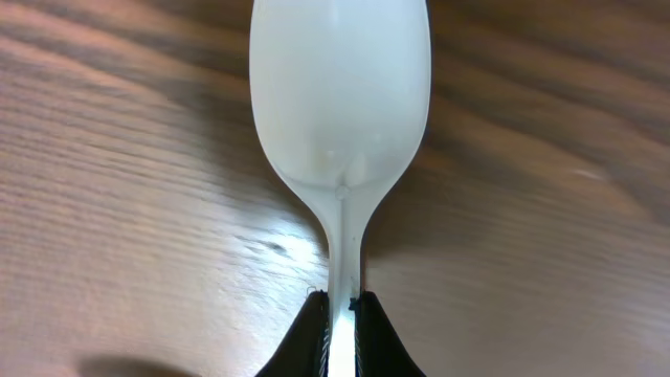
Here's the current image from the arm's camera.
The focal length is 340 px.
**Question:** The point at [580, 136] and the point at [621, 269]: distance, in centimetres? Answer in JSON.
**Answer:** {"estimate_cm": 5.4}

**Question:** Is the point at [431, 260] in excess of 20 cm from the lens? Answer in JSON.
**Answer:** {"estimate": false}

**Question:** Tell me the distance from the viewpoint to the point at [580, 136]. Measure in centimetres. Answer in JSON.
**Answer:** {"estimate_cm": 9.1}

